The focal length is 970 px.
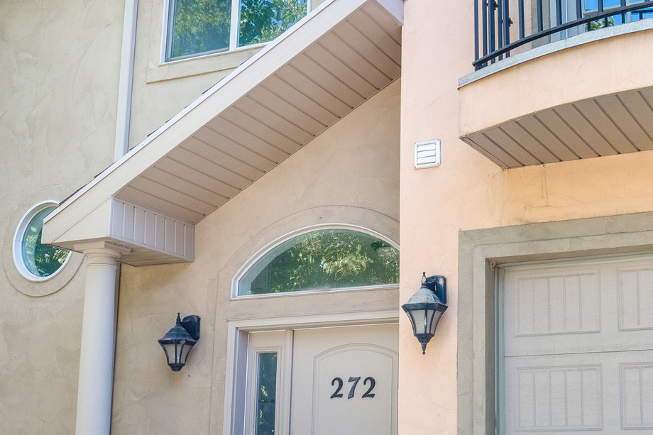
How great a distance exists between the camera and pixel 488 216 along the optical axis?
523 centimetres

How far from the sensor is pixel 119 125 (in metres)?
7.65

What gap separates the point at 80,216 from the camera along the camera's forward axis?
21.5 ft

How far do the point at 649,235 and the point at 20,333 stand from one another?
501cm

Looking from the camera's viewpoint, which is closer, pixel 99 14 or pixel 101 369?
pixel 101 369

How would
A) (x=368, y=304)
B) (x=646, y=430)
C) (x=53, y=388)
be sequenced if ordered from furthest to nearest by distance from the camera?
(x=53, y=388)
(x=368, y=304)
(x=646, y=430)

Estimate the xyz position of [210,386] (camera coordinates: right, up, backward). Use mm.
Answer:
(-785, -1160, -6709)

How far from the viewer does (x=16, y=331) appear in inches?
305

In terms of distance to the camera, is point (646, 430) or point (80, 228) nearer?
point (646, 430)

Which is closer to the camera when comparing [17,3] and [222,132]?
[222,132]

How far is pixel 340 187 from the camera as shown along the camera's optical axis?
6.59m

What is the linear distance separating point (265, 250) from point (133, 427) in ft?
5.19

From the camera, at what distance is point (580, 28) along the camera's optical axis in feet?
17.3

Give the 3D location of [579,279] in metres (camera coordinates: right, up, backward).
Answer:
(1.35, -0.33, -5.08)

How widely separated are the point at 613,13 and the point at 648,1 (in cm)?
18

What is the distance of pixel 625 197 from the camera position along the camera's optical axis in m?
4.90

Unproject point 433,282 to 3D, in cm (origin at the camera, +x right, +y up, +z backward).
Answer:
(58, -35, -522)

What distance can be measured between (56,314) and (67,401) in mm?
678

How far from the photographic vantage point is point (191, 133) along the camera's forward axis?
6.19 metres

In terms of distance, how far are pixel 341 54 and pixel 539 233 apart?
1.82m

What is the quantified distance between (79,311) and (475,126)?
3875mm

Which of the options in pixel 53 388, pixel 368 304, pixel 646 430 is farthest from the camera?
pixel 53 388

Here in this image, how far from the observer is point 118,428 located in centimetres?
704
